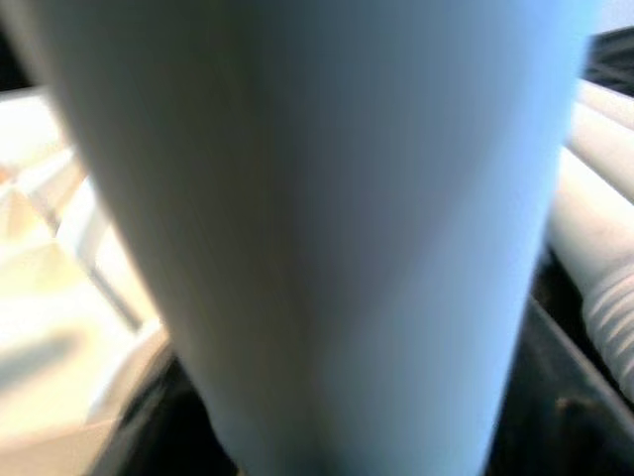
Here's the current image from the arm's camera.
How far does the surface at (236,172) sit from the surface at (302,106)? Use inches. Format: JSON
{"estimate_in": 0.4}

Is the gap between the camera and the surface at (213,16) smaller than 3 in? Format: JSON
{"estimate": true}

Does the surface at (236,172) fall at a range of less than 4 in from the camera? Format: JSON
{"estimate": true}

